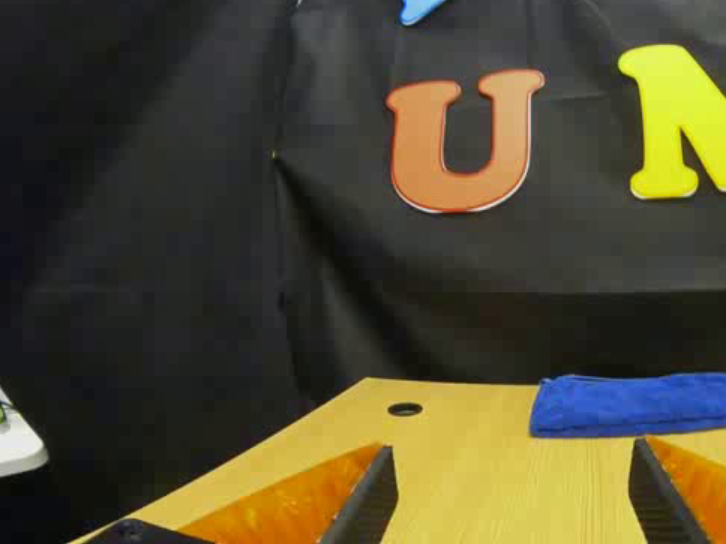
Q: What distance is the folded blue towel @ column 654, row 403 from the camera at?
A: ~491 millimetres.
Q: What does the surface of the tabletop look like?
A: It is a light yellowish-brown with a fine wood grain.
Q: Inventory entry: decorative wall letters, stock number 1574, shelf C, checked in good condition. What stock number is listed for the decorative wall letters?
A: The stock number listed is 1574.
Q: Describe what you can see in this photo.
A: A light wooden table with a folded blue cloth on it stands in front of a black fabric backdrop. Colourful decorative letters hang on the backdrop, and part of a white object shows at the left edge. The gripper's two orange and black fingers are visible at the bottom.
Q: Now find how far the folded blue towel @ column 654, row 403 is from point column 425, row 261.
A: ~462 millimetres.
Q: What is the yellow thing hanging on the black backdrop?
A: A large decorative letter.
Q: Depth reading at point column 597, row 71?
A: ~664 millimetres.
